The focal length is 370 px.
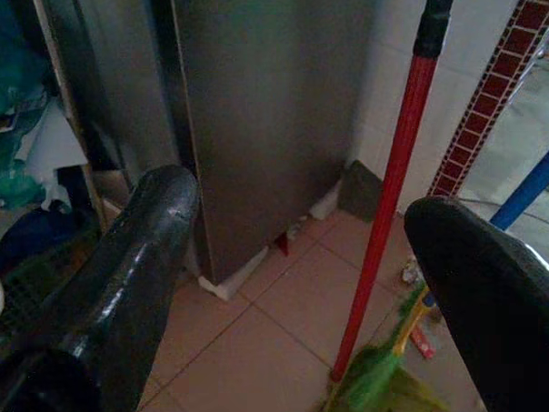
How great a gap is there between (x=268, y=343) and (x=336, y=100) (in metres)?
0.616

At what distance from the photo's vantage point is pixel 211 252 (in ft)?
2.616

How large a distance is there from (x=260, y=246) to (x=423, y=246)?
0.874m

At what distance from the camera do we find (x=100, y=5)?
1.787 feet

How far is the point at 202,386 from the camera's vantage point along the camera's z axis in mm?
809

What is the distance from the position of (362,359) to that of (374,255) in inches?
15.80

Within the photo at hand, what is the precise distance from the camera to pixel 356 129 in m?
1.113

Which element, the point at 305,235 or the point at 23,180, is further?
the point at 305,235

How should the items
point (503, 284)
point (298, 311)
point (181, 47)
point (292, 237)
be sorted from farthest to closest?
point (292, 237) > point (298, 311) > point (181, 47) > point (503, 284)

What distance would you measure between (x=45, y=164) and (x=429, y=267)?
2.150 ft

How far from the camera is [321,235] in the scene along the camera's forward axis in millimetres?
1118

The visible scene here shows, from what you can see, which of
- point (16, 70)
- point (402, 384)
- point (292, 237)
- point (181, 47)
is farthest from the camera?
point (292, 237)

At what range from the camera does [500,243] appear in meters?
0.073

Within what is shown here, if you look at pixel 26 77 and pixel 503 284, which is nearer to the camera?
pixel 503 284

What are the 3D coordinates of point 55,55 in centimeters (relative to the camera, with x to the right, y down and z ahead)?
(-35.4, -24.3, 59.7)

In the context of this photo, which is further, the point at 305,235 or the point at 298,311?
the point at 305,235

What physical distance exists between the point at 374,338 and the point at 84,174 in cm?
75.6

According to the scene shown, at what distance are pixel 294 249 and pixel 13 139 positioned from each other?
2.349 feet

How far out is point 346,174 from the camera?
1199mm

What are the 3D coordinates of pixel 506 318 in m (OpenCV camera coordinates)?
(0.043, 0.021, 0.067)

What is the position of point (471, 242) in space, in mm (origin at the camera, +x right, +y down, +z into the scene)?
(42, 8, 77)

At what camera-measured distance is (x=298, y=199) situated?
1.015 m

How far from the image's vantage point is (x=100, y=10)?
552 millimetres
